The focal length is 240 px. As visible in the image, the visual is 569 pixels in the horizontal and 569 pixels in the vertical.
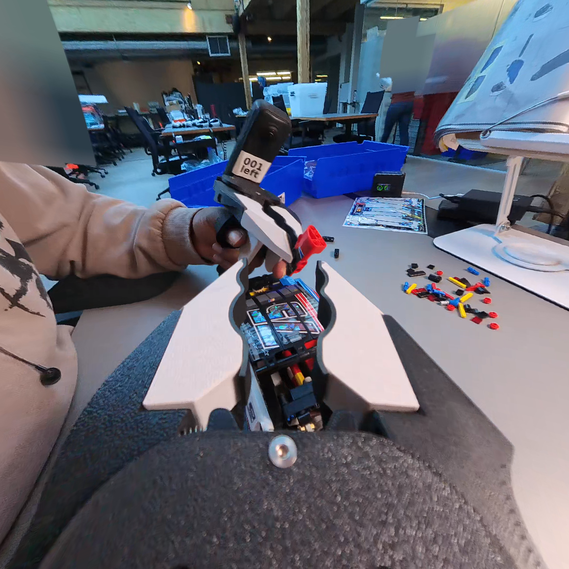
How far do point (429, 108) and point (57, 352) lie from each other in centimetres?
575.5

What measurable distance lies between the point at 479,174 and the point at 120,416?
440.7cm

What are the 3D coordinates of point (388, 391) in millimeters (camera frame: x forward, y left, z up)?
(65, -29, -29)

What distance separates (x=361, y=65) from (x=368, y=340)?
6.849m

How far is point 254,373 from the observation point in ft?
0.541

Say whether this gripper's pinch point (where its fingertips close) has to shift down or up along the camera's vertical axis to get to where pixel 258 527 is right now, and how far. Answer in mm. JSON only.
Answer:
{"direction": "down", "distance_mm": 55}

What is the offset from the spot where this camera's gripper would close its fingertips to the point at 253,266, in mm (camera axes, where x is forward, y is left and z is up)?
(127, 37, 7)

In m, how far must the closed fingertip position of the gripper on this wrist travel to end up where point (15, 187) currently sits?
0.355

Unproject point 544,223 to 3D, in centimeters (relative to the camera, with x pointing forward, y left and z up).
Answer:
(147.7, -161.1, 37.7)

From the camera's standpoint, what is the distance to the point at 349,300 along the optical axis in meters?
0.100

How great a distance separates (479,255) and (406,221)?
160 mm

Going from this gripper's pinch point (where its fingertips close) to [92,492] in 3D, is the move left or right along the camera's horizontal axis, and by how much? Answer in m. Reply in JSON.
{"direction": "left", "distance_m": 0.038}

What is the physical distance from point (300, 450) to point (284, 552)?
1.5 centimetres

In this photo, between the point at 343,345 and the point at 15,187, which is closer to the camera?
the point at 343,345

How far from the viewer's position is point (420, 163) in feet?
13.209

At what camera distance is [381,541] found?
39mm

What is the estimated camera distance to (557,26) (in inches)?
10.49

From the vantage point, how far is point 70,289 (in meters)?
0.348

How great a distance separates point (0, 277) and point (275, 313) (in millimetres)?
240

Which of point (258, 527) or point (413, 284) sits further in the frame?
point (413, 284)

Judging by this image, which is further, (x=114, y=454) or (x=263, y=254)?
(x=263, y=254)

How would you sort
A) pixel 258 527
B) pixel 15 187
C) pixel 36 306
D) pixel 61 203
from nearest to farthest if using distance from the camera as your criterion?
pixel 258 527 < pixel 36 306 < pixel 15 187 < pixel 61 203

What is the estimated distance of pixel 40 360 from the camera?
214 millimetres

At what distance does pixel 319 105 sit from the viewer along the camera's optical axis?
3.974 metres

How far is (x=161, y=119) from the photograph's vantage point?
479.9cm

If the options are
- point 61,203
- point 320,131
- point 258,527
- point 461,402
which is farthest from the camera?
point 320,131

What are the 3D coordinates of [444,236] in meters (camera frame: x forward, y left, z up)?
(0.435, -0.292, 0.087)
